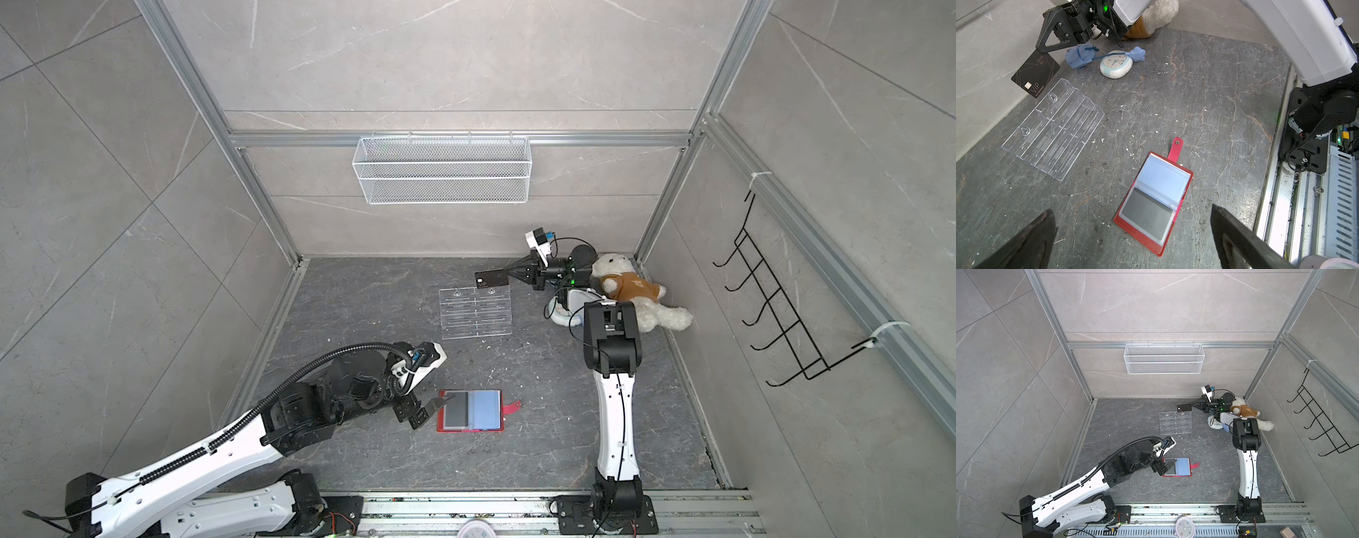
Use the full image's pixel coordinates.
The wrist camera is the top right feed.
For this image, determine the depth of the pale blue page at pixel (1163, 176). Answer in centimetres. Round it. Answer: around 34 centimetres
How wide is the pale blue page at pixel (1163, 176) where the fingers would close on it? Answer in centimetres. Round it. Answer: around 6 centimetres
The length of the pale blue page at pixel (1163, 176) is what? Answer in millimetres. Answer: around 95 millimetres
